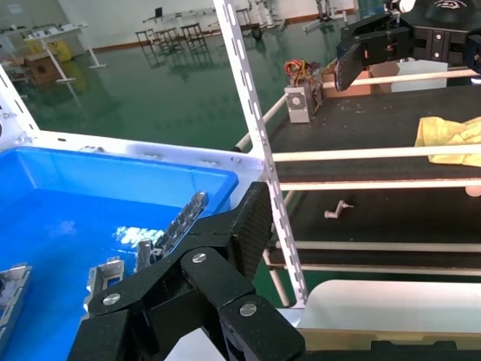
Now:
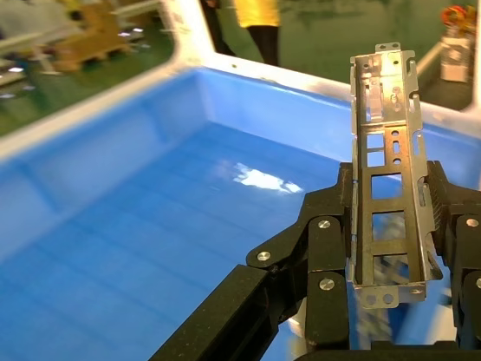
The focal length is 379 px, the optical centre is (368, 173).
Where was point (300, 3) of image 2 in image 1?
[173, 56]
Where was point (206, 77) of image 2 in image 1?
[25, 155]
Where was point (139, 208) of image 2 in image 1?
out of view
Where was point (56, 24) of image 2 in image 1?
out of view
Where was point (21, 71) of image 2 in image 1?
out of view
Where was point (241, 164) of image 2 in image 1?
[60, 216]
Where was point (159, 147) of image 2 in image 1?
out of view
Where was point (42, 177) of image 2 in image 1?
out of view
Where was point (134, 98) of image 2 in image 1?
out of view
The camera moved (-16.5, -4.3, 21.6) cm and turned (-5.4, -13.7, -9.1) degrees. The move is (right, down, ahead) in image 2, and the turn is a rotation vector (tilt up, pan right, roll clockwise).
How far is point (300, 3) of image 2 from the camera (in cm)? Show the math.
In image 1: (173, 56)
Lens distortion: small
Without the rotation = (173, 56) rotated by (5.4, 13.7, 9.1) degrees = (294, 6)
Disparity in x = 294 - 300 = -6 px, too small to triangulate
Depth: about 552.4 cm
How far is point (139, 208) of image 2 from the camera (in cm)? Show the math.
In image 1: out of view, so can't triangulate
Depth: about 35.5 cm
